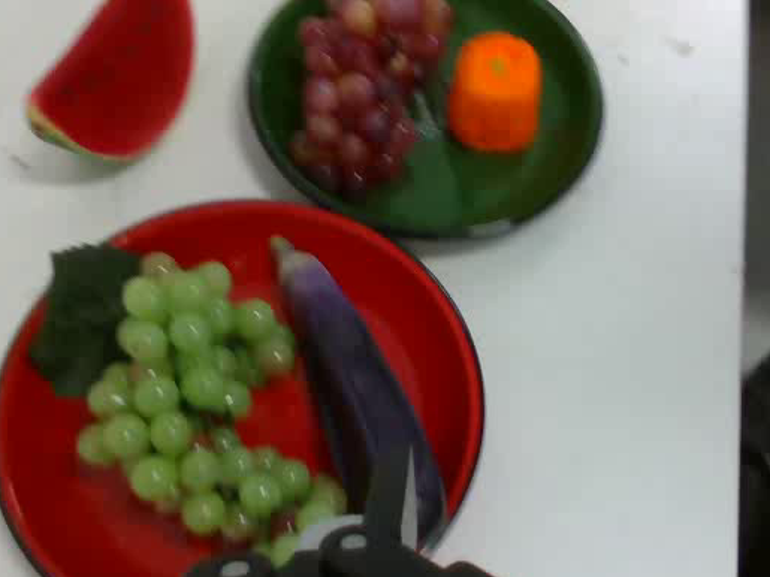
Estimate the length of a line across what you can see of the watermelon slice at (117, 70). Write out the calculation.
Actual span ~ 7.5 cm
Endpoints: (78, 39), (173, 116)
Span in the image = sqrt((173 - 78)**2 + (116 - 39)**2) = 122 px
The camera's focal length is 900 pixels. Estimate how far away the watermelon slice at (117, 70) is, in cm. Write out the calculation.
Distance from the camera = focal length * actual span / span in the image = 900 * 7.5 / 122 = 55.3 cm
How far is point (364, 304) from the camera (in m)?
0.523
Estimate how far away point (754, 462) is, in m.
1.011
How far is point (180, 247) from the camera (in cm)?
50.5
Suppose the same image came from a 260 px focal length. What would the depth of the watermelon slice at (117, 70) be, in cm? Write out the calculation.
Distance from the camera = focal length * actual span / span in the image = 260 * 7.5 / 122 = 16.0 cm
